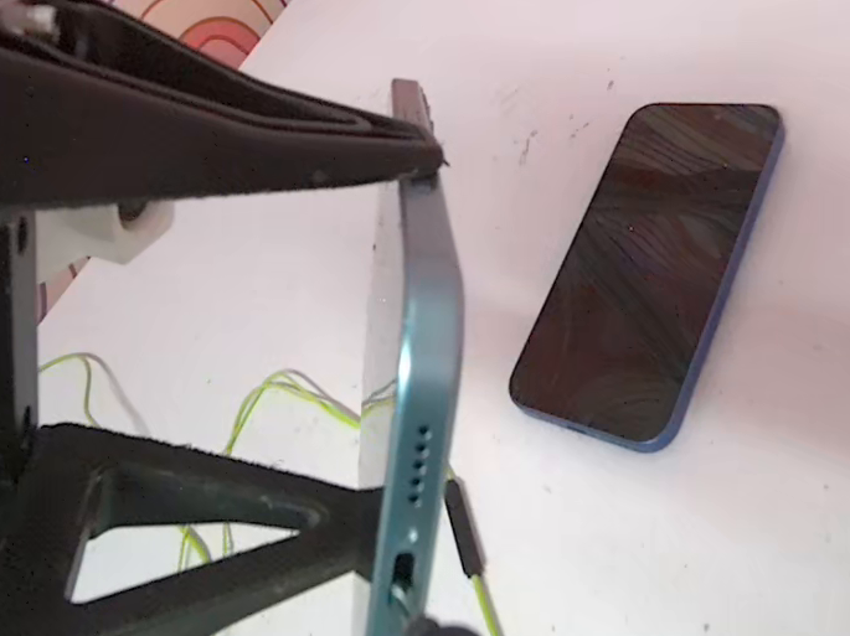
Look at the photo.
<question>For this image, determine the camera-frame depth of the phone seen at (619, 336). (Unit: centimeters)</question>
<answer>32.5</answer>
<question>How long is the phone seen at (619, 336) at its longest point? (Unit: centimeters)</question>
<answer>15.1</answer>
